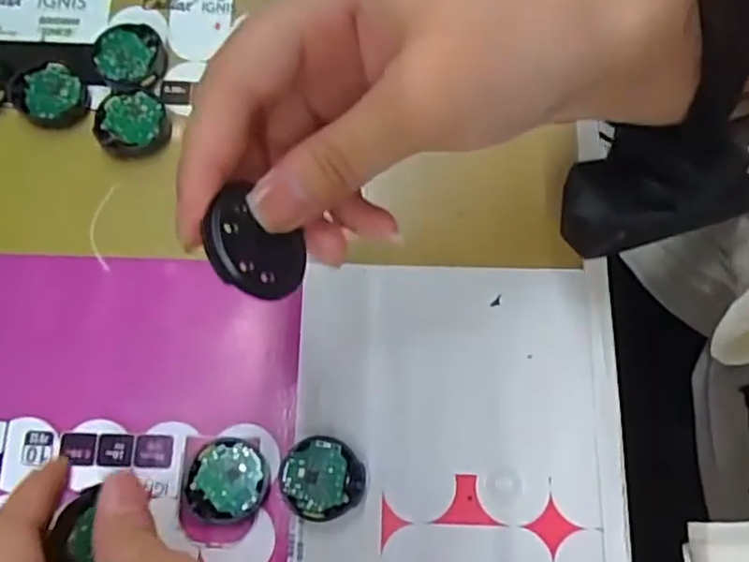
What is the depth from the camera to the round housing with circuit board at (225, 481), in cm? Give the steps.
Edge pixels: (184, 481), (270, 481)
Physical size across the view ≈ 3.2 cm
Apparent size = 270 − 184 = 86 px
Focal length ≈ 650 px
Distance = focal length × physical size / apparent size = 650 × 3.2 / 86 = 24.2 cm
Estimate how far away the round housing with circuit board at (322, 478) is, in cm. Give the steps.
Edge pixels: (278, 478), (366, 478)
Physical size across the view ≈ 3.3 cm
Apparent size = 366 − 278 = 88 px
Distance = focal length × physical size / apparent size = 650 × 3.3 / 88 = 24.4 cm
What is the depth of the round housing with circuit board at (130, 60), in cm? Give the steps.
Edge pixels: (92, 57), (168, 57)
Physical size across the view ≈ 3.4 cm
Apparent size = 168 − 92 = 76 px
Distance = focal length × physical size / apparent size = 650 × 3.4 / 76 = 29.1 cm
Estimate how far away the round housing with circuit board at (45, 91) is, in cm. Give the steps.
Edge pixels: (10, 95), (89, 95)
Physical size across the view ≈ 3.4 cm
Apparent size = 89 − 10 = 79 px
Distance = focal length × physical size / apparent size = 650 × 3.4 / 79 = 28.0 cm
